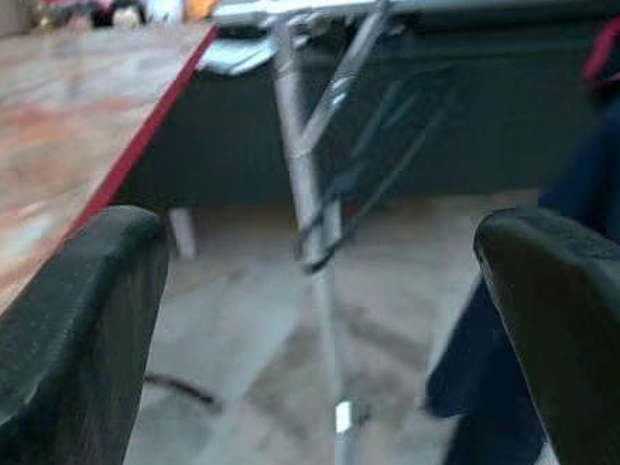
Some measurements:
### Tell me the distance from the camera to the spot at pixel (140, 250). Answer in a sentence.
The estimated depth of the spot at pixel (140, 250) from the camera is 3.4 inches.

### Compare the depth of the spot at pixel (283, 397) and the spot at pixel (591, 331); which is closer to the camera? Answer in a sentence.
The nearer to the camera, of the spot at pixel (283, 397) and the spot at pixel (591, 331), is the spot at pixel (591, 331).

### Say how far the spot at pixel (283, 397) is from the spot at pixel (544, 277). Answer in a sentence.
distance from the spot at pixel (283, 397) to the spot at pixel (544, 277) is roughly 43.5 inches

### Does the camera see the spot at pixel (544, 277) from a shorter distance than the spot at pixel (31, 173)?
yes

